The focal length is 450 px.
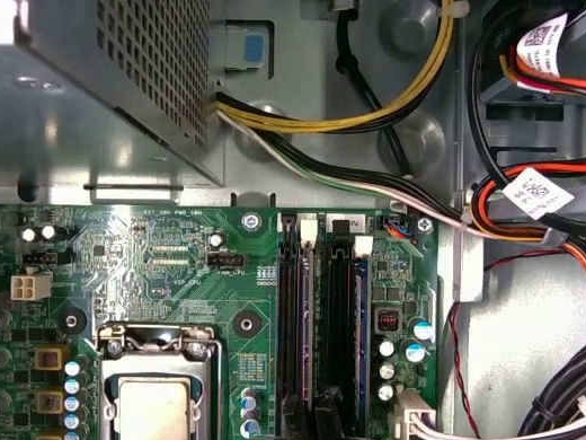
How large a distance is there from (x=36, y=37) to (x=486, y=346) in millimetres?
207

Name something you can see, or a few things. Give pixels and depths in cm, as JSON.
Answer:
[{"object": "thin pale strip", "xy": [309, 324], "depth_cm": 17.1}]

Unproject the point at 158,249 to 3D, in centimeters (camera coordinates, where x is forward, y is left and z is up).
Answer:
(18.8, 5.7, -1.3)

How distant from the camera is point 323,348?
174mm

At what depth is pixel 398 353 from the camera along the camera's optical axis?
18.1 cm

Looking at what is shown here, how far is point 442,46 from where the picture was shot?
0.150 metres

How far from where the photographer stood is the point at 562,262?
0.675ft

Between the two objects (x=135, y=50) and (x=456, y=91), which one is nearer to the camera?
(x=135, y=50)

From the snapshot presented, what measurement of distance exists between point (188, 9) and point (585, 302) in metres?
0.207

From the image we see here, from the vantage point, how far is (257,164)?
199mm

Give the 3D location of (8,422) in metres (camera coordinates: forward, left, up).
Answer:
(0.183, 0.122, -0.087)

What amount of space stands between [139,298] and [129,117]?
12.0cm

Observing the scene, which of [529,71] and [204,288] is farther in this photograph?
[204,288]

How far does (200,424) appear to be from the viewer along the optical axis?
0.590 feet

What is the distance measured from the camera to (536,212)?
13.0cm

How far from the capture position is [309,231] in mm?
172

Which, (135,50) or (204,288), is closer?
(135,50)

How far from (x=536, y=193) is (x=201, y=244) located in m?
0.125
